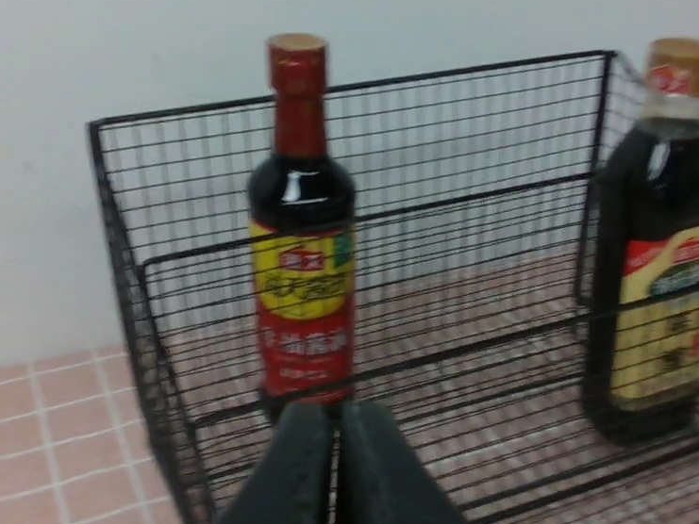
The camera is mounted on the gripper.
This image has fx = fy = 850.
Measured from the camera, the closer of the spot at pixel <618, 31> and the spot at pixel <86, 417> is the spot at pixel <86, 417>.
The actual distance between the spot at pixel <618, 31> and the spot at pixel <86, 417> is close to 0.510 meters.
The spot at pixel <445, 261> has a depth from the camera of 0.737 meters.
The distance between the camera and the spot at pixel <684, 416> comes out to 0.547 meters.
Between the spot at pixel <673, 444> and the spot at pixel <533, 111>, the one that lies farther from the camera is the spot at pixel <533, 111>.
The picture puts the spot at pixel <89, 205> at a depth of 0.604 meters.
The Euclidean distance from the spot at pixel <684, 416> to the spot at pixel <445, 261> measures 0.249 meters.
The distance separating the spot at pixel <533, 111> and the spot at pixel <673, 444> is roughly 0.286 meters.
